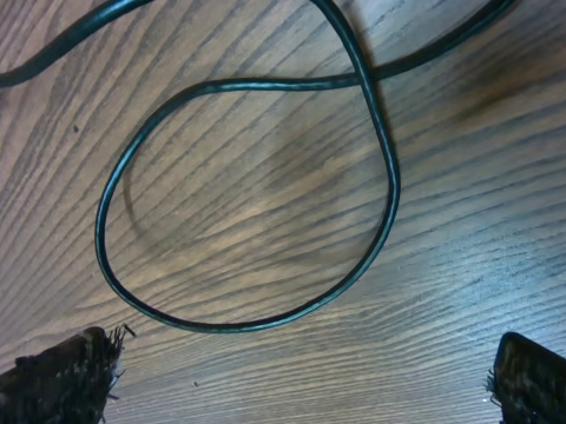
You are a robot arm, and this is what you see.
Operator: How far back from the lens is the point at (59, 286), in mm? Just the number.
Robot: 278
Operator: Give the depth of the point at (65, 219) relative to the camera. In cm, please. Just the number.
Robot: 24.1
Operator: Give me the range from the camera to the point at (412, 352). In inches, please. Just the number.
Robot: 7.3
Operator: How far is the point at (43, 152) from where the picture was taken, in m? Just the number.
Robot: 0.221
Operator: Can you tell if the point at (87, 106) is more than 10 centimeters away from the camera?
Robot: yep
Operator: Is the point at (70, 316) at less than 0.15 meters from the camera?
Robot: nope
